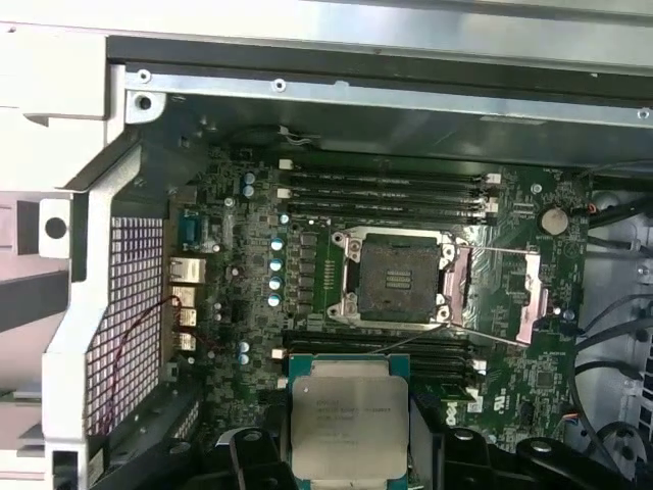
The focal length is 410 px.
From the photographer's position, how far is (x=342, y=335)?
309 mm

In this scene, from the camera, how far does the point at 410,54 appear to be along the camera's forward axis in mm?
318

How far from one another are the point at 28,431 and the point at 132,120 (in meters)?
0.294

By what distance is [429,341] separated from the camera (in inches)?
12.19

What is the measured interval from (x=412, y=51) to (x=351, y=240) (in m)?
0.159

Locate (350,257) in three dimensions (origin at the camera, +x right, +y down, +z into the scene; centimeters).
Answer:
(1.9, 0.5, 30.3)

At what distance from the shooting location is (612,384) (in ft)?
1.081

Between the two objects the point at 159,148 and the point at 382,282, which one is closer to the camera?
the point at 159,148

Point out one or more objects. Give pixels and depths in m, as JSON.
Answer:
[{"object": "cpu", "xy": [347, 408], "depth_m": 0.149}]

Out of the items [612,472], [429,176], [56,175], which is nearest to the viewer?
[612,472]

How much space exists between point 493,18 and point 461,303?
0.743ft

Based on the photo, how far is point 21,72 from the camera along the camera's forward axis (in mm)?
148

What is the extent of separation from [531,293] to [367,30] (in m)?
0.230

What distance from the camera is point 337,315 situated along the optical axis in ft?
1.008

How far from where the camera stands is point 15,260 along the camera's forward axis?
1.021 feet

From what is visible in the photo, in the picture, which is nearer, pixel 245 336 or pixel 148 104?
pixel 148 104

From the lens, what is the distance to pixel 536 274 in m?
0.252

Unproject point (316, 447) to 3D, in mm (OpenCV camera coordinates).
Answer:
(-3, 73, 149)
